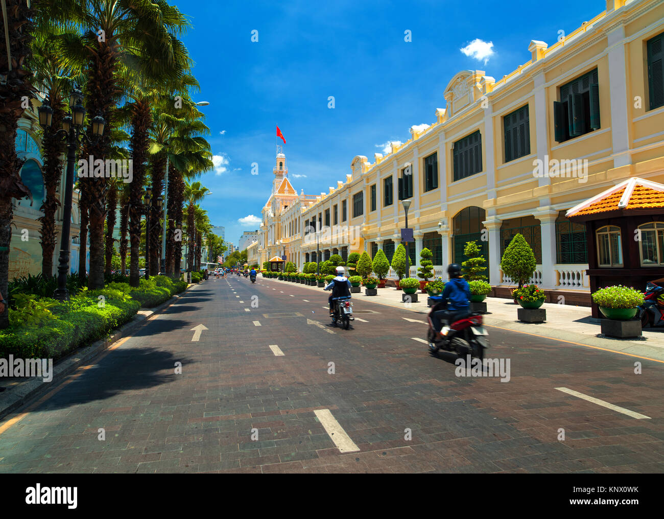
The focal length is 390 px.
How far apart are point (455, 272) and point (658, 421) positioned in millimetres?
3882

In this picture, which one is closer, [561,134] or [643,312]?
[643,312]

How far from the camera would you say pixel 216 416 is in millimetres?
4645

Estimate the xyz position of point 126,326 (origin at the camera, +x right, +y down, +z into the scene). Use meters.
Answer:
(-6.35, 2.06, 11.91)

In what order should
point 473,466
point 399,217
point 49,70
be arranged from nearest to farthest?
point 473,466 → point 49,70 → point 399,217

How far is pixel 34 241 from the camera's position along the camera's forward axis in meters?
24.2

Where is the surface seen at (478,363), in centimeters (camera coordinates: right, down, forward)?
(270, 192, 709)

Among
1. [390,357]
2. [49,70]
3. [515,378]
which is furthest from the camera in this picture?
[49,70]

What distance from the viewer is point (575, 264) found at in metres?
16.5

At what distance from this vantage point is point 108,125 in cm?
1298

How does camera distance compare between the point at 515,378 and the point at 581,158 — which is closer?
the point at 515,378

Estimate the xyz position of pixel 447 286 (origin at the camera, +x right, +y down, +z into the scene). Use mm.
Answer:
(2261, 526, 7566)

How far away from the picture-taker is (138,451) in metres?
3.69

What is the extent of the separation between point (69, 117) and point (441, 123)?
915 inches

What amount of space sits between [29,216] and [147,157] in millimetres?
7847

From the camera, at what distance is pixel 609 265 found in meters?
12.0

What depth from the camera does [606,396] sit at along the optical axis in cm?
530

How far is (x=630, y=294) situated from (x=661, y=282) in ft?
6.31

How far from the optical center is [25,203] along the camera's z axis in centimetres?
2292

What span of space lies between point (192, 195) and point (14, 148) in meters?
44.2

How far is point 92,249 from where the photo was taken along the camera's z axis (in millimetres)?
13242

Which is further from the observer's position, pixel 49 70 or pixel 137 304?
pixel 49 70

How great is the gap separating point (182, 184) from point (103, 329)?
80.9 ft
